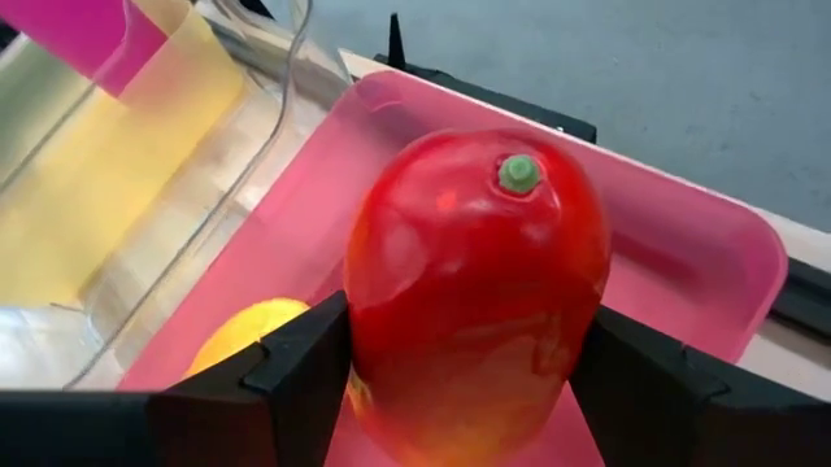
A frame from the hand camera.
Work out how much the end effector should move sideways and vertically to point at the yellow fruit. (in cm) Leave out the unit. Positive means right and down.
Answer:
[-7.6, +4.2]
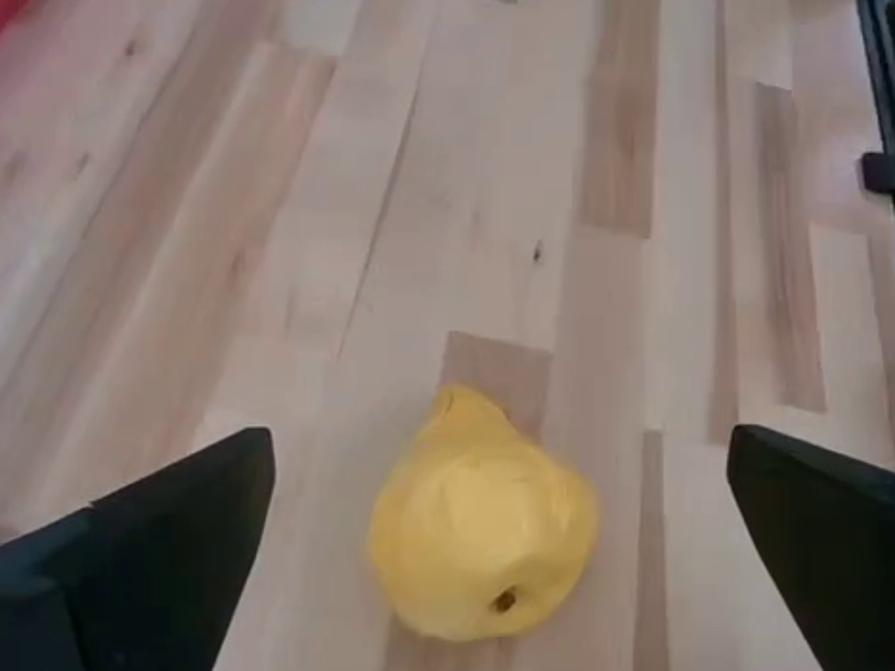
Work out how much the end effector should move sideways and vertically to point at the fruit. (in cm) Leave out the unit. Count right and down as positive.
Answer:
[-0.2, +4.8]
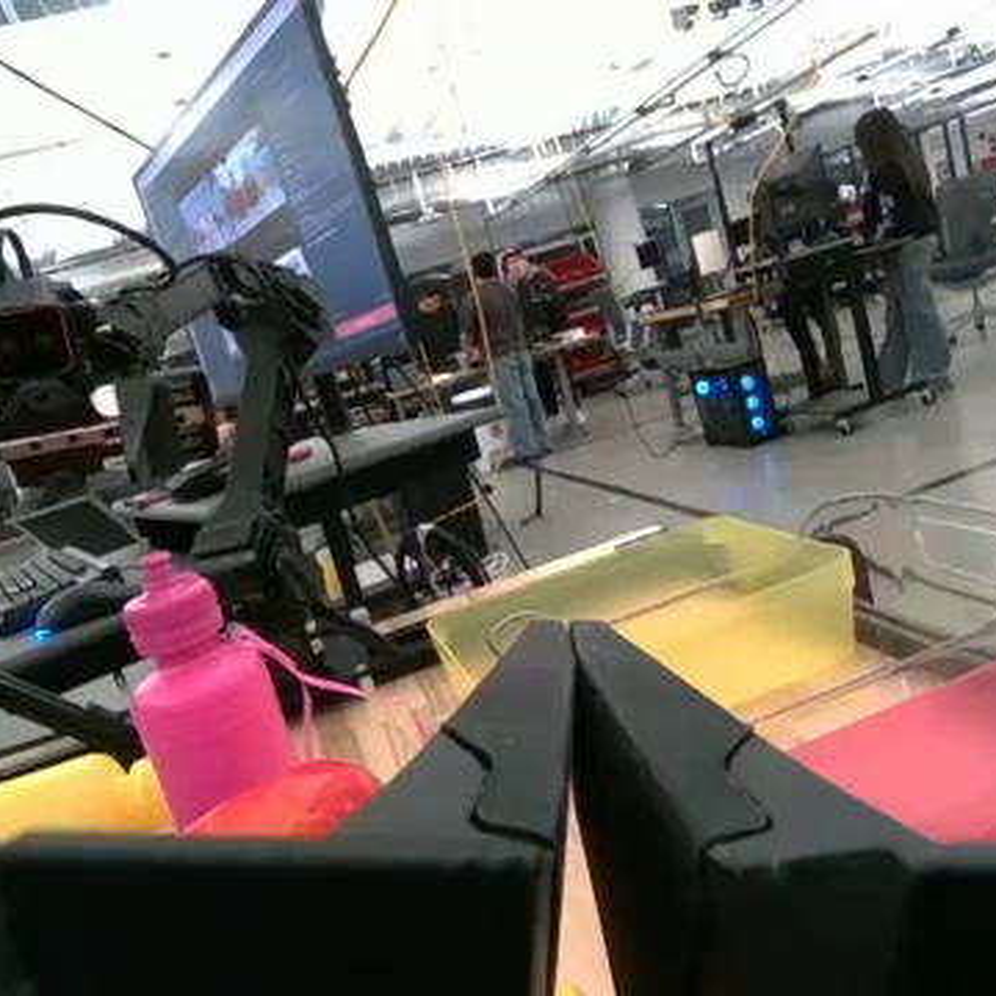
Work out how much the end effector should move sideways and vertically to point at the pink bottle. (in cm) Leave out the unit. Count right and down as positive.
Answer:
[-14.2, +19.0]
